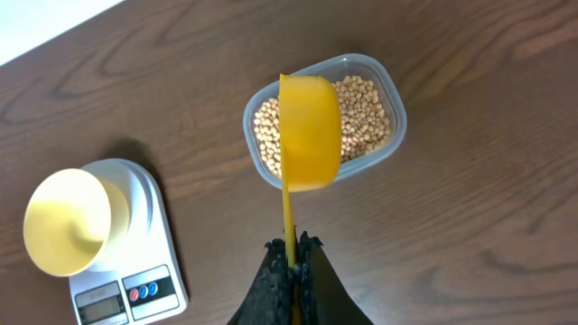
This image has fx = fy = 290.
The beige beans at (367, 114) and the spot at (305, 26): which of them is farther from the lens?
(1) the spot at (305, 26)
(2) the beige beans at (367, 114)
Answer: 1
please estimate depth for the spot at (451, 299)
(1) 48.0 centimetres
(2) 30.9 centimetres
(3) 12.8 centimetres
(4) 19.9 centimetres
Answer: 2
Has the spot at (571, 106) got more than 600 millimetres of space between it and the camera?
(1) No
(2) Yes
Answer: 1
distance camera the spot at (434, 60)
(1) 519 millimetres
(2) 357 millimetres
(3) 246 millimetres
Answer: 2
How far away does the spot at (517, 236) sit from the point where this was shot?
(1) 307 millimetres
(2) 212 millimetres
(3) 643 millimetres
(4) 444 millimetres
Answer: 1
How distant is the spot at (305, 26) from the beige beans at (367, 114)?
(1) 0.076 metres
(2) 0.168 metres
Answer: 2
